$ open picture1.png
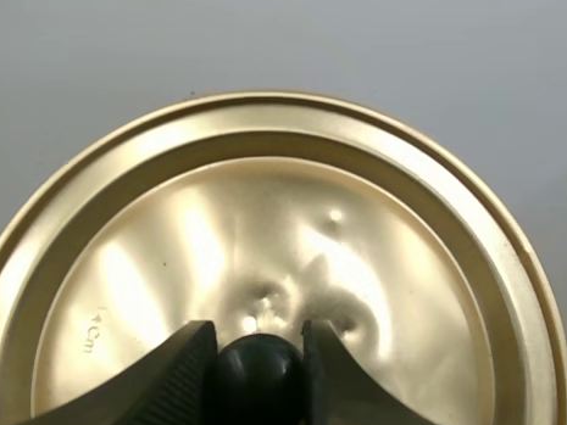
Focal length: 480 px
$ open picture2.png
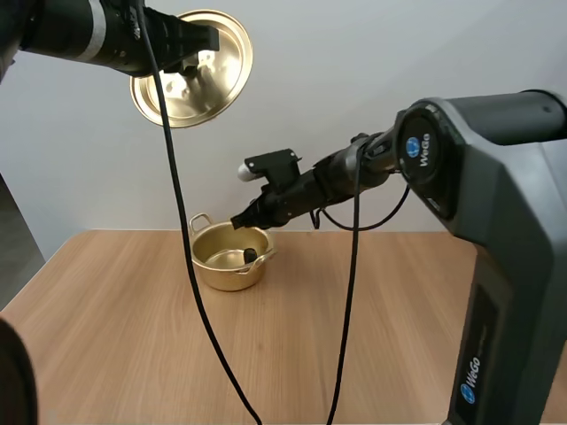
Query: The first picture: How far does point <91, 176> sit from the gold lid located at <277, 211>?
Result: 2.3 inches.
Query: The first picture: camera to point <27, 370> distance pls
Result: 5.6 inches.
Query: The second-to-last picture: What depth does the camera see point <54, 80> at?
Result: 10.6 inches.
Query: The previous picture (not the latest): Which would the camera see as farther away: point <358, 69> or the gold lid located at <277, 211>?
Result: Point <358, 69>.
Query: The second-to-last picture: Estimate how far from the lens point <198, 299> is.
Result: 5.8 inches.
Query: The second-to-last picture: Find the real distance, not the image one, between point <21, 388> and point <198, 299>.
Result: 2.2 inches.
